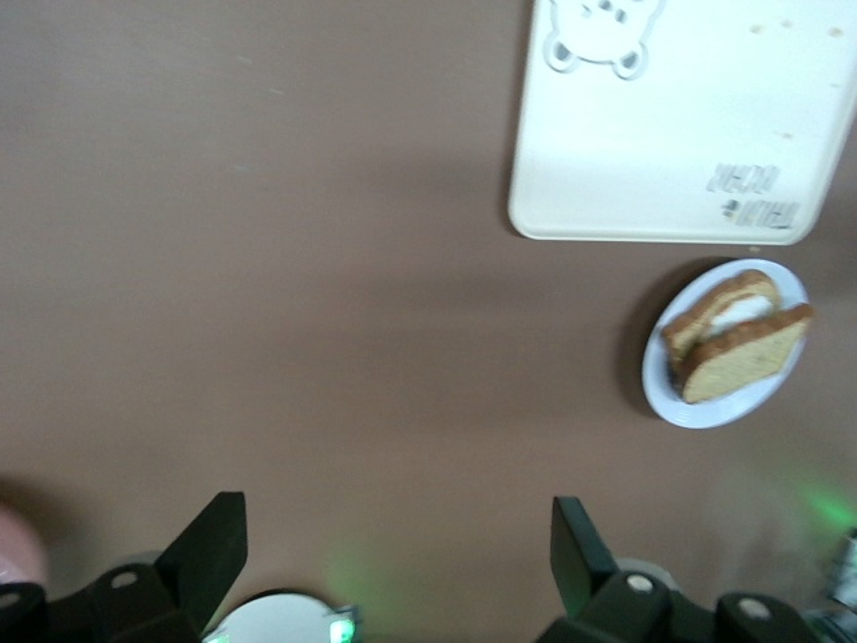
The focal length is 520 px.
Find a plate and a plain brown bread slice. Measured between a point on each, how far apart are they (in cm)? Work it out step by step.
Plate: at (713, 414), depth ≈ 65.4 cm
Plain brown bread slice: at (751, 351), depth ≈ 56.3 cm
Difference in the image plane ≈ 8.4 cm
Depth difference = 65.4 − 56.3 = 9.1 cm
Straight-line distance = √(difference in the image plane² + depth difference²) = √(8.4² + 9.1²) = 12.4 cm
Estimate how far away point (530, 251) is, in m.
0.541
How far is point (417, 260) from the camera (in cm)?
51.6
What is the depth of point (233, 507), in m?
0.142
